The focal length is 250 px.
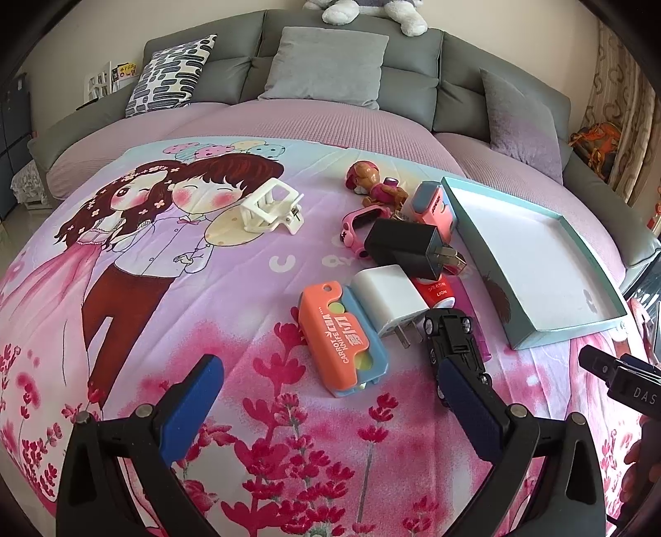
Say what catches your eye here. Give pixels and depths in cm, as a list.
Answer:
- white clip (270,206): 21.8 cm
- orange carrot knife (345,336): 14.0 cm
- black toy car (452,336): 14.3 cm
- toy pup (372,184): 26.0 cm
- pink case (431,206): 18.8 cm
- white charger (390,299): 15.6 cm

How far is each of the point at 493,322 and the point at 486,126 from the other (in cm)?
94.0

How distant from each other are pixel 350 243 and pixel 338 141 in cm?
31.7

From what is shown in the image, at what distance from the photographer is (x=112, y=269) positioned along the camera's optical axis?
0.166 meters

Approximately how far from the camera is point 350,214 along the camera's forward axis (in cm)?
22.5

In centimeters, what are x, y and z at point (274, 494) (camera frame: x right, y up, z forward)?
(-2.7, -10.2, 9.0)

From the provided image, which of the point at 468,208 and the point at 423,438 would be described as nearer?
the point at 423,438

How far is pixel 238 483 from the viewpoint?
9.1 cm

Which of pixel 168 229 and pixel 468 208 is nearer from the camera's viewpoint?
pixel 168 229

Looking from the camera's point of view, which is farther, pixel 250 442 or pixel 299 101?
pixel 299 101

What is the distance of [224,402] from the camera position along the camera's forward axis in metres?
0.121

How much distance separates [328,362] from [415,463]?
0.253 ft

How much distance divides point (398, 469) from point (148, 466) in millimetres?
117

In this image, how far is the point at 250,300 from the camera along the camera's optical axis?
17.0cm

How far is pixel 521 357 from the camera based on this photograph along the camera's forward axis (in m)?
0.158

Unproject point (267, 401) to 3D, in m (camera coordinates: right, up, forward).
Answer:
(-0.034, -0.064, 0.125)

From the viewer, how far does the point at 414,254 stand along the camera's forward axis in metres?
0.160

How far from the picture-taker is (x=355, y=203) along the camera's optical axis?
262 mm
